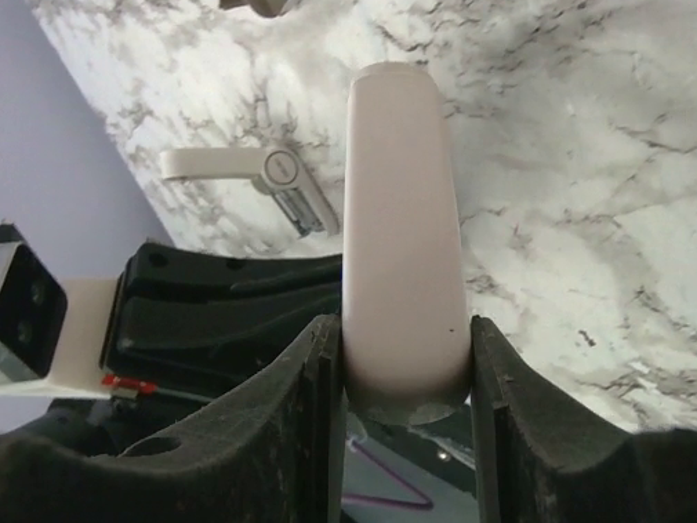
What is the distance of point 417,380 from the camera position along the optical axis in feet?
0.42

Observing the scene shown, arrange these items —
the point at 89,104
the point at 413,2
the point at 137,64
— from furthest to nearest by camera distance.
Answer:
the point at 89,104 → the point at 137,64 → the point at 413,2

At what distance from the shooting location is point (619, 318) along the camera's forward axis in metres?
0.24

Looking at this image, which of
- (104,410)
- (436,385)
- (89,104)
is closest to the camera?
(436,385)

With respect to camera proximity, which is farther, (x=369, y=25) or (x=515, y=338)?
(x=515, y=338)

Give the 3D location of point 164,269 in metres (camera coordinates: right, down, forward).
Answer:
(-0.078, 0.003, 0.274)

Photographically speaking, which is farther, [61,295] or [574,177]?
[61,295]

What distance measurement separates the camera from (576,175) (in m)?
0.21

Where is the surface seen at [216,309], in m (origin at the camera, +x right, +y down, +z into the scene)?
(-0.055, 0.020, 0.264)

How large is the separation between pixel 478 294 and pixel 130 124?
17.05 inches

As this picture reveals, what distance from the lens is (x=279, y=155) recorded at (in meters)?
0.37

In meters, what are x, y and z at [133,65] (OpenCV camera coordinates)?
(-0.172, -0.159, 0.509)

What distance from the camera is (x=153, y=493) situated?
0.05m

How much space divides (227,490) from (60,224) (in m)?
0.74

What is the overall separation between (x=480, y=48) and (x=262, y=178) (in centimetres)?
18.9

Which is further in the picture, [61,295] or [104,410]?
[104,410]

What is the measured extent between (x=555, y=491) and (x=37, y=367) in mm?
241

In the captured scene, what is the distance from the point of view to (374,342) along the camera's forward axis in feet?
0.43

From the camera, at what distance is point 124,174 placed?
2.496 feet

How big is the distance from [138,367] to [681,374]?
0.720 feet

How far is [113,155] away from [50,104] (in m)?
0.08

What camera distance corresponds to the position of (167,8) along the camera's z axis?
398 mm

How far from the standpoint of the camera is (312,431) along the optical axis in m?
0.10
